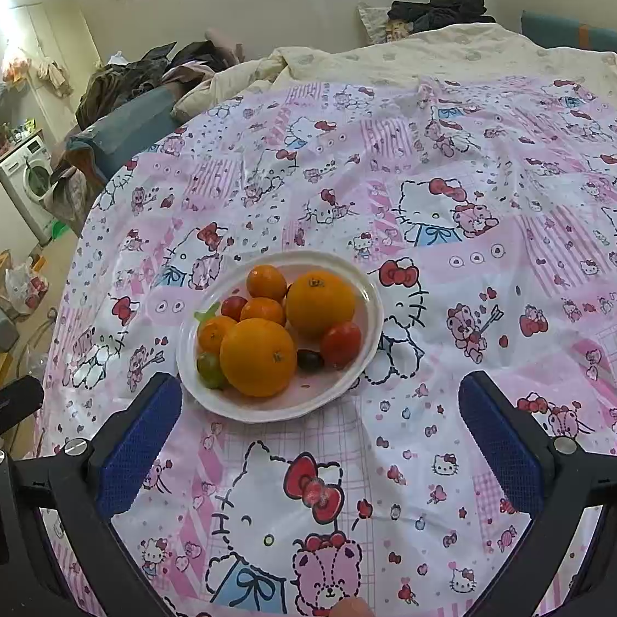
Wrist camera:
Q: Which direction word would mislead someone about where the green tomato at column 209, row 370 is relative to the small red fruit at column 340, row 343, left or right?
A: Right
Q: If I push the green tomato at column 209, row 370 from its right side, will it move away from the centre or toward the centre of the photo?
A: Away from the centre
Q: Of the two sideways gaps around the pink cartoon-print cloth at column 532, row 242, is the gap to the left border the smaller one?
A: No
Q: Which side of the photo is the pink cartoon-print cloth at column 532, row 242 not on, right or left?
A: Left
